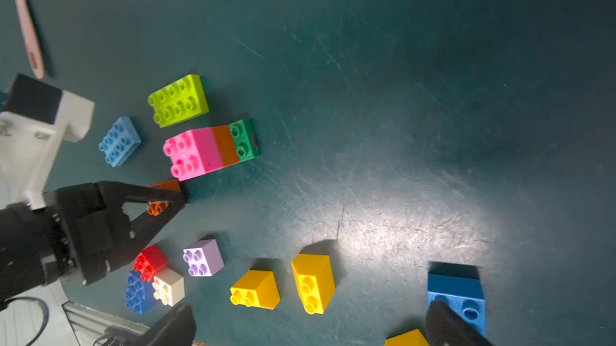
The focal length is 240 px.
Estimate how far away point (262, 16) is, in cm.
18.1
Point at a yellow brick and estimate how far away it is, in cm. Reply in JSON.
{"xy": [312, 271], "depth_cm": 19.1}
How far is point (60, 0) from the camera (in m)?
0.290
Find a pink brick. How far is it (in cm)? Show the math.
Location: (191, 149)
Edge pixels: (171, 160), (216, 145)
Apparent size = √((216 − 171)² + (160 − 145)²) = 47 px
Physical size ≈ 3.7 cm
Distance from the camera = focal length × physical size ÷ apparent size = 240 × 3.7 ÷ 47 = 18.9 cm
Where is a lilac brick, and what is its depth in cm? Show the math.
Location: (203, 259)
Edge pixels: (188, 264), (220, 253)
Apparent size = √((220 − 188)² + (264 − 253)²) = 34 px
Physical size ≈ 3.7 cm
Distance from the camera = focal length × physical size ÷ apparent size = 240 × 3.7 ÷ 34 = 26.1 cm
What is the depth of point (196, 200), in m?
0.268
